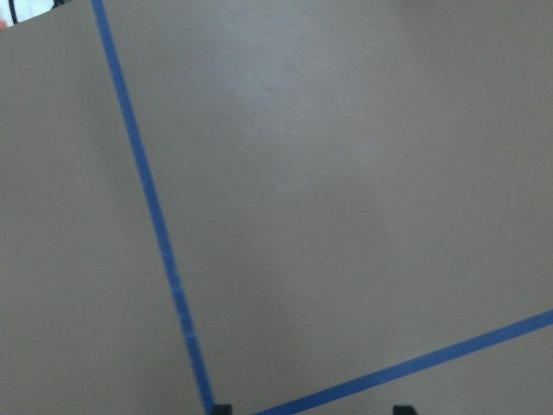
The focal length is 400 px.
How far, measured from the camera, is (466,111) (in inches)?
12.80

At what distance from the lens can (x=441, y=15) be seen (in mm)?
337

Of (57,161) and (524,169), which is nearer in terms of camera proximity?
(524,169)

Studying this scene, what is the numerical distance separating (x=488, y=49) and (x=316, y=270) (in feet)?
0.758

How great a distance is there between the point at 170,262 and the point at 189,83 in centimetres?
15.6

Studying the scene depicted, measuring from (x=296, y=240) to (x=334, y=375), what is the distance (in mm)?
108

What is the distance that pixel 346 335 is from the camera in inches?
12.24

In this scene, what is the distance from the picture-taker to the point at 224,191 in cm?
33.4

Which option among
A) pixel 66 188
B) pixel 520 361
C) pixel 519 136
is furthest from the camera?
pixel 66 188

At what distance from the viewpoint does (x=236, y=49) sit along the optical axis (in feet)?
1.149

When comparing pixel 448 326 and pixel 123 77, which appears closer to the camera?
pixel 448 326

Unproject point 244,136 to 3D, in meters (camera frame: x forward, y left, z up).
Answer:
(0.339, 0.028, 0.059)

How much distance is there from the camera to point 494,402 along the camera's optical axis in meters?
0.296

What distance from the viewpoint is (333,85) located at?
33.8 centimetres

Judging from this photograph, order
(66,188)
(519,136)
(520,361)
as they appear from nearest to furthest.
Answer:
(520,361) → (519,136) → (66,188)

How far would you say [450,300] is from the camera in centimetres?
30.8

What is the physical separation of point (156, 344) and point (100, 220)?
115 mm

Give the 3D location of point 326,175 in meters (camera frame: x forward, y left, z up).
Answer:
(0.329, -0.040, 0.026)

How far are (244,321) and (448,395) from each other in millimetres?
164

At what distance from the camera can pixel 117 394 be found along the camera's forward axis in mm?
320

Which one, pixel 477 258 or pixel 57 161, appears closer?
pixel 477 258

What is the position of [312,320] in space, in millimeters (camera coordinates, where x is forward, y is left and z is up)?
(315, -27, -90)

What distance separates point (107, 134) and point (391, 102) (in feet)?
0.807
